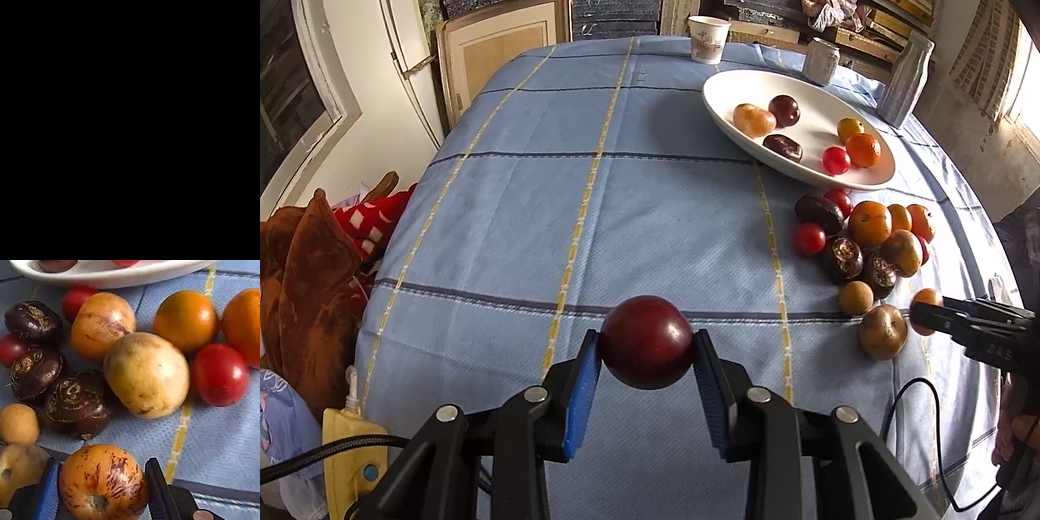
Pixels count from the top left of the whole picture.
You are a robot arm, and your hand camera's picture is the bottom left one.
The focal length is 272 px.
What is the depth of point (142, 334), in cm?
13.2
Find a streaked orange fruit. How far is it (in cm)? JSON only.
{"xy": [102, 487], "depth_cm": 10.4}
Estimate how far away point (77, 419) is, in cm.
14.2
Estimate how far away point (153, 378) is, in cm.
12.2
